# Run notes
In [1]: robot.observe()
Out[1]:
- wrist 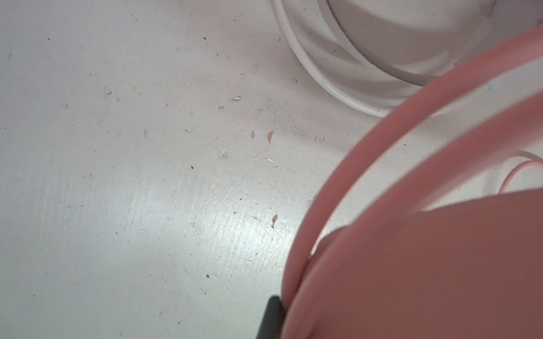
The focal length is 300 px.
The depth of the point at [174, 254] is 0.240 meters.
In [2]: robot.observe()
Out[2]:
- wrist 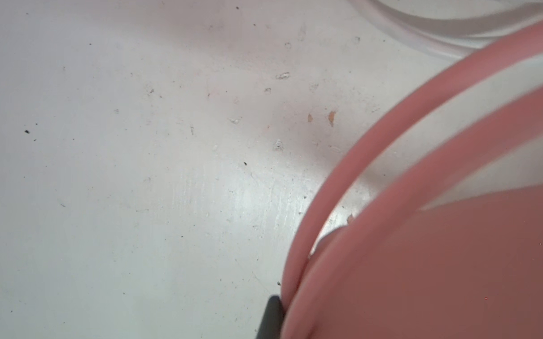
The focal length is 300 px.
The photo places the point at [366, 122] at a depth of 0.166 meters.
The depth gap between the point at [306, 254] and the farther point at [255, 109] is 0.088 meters.
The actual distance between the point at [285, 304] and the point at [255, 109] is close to 0.111 meters.
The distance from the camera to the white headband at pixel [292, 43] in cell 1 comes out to 0.199 meters.
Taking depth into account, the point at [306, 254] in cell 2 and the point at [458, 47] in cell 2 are 0.131 meters apart.
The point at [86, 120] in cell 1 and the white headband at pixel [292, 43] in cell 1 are 0.143 meters apart.
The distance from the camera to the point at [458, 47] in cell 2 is 0.144 meters.
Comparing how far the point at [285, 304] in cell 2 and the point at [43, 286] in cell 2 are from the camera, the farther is the point at [43, 286] in cell 2.
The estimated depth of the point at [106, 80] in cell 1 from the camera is 0.194 meters.
